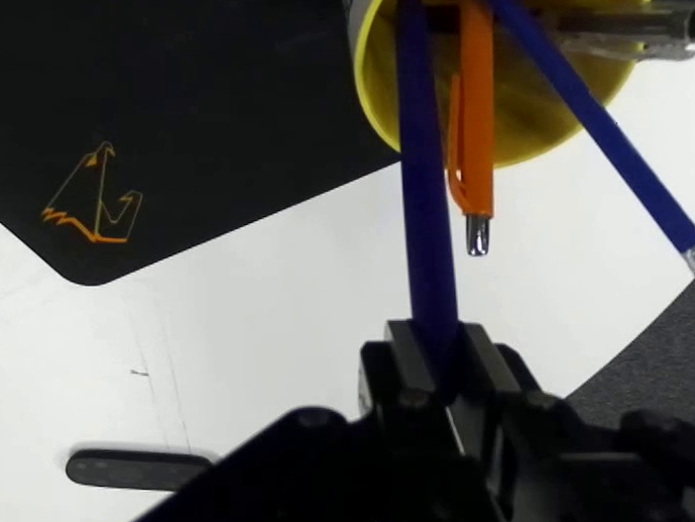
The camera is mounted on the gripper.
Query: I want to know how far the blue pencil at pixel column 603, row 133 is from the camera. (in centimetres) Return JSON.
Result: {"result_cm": 20.0}
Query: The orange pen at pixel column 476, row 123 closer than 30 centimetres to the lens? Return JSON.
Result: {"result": true}
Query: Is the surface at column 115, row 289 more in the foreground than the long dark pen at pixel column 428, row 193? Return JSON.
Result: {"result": false}
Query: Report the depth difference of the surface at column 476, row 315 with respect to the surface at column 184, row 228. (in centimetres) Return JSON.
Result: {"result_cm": 6.6}
